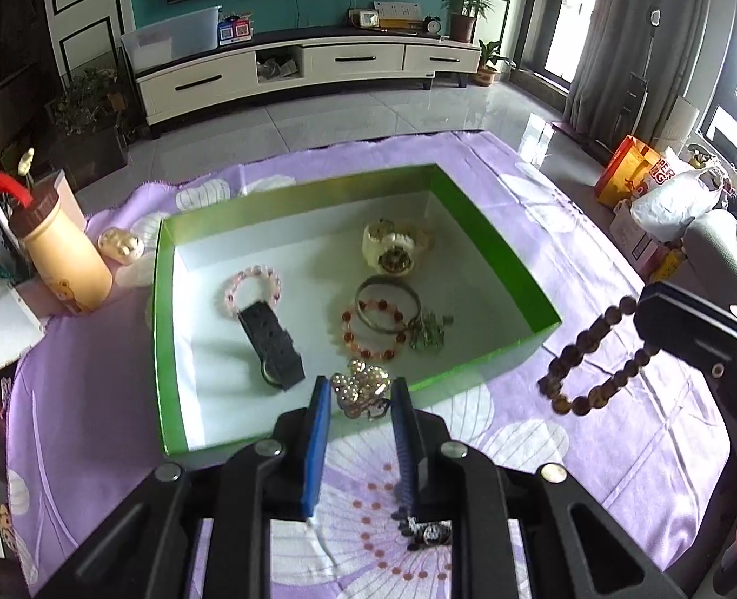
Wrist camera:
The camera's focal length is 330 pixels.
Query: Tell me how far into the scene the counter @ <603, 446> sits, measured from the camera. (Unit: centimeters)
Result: 22.8cm
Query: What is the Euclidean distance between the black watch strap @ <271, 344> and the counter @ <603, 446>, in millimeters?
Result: 300mm
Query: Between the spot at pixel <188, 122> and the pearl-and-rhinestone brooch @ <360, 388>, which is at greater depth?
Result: The spot at pixel <188, 122>
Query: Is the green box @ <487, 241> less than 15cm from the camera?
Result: No
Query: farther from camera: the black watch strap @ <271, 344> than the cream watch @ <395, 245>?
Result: No
